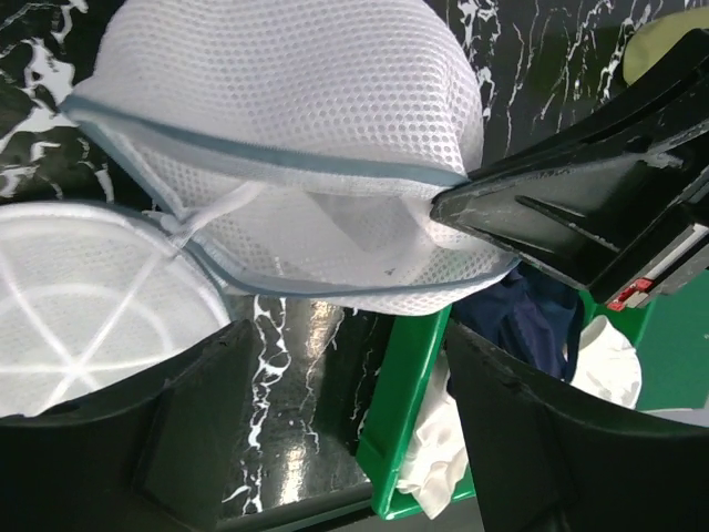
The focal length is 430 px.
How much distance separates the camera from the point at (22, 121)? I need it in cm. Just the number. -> 20.7
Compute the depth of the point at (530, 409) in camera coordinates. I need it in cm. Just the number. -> 7.4
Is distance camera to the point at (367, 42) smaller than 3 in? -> No
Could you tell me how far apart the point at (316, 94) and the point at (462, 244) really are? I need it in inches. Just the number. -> 3.6
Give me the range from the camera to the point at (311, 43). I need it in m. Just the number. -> 0.176
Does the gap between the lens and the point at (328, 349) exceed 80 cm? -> No
